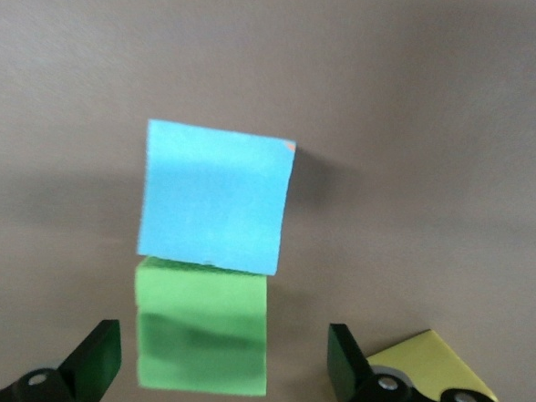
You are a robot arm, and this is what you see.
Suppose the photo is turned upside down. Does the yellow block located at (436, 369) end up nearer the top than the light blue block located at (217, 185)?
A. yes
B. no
A
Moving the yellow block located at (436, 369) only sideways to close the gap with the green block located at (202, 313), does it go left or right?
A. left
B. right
A
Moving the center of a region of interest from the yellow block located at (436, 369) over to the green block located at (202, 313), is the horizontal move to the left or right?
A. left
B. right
A
